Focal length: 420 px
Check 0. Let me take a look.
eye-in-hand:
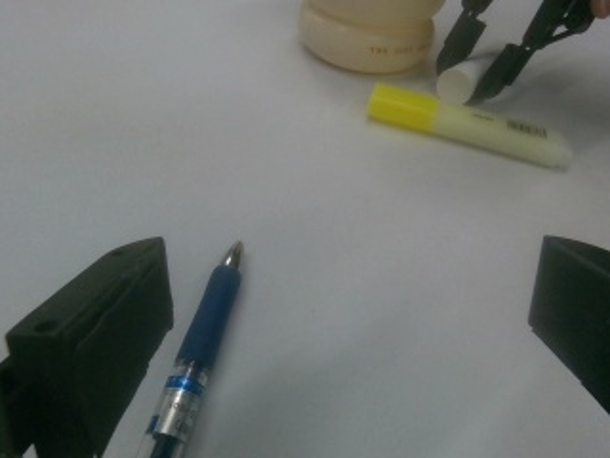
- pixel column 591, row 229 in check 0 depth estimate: 20.8 centimeters
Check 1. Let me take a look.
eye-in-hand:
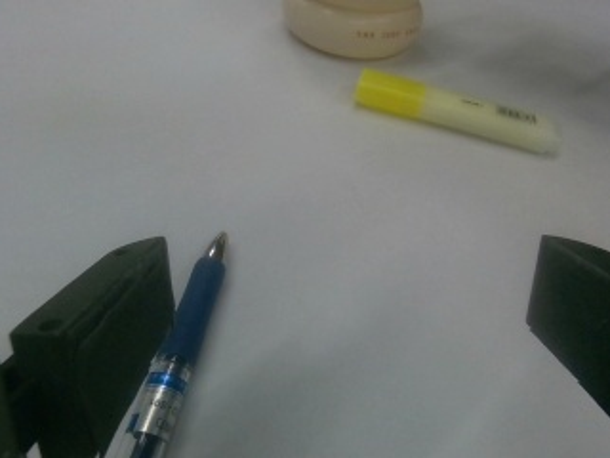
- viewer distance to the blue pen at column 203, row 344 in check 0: 13.5 centimeters
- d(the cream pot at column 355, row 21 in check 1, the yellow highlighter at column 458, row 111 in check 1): 9.2 centimeters
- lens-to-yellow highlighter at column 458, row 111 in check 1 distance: 23.6 centimeters
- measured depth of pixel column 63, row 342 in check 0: 5.9 centimeters
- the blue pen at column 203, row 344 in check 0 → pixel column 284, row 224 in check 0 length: 7.2 centimeters
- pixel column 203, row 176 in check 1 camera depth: 19.6 centimeters
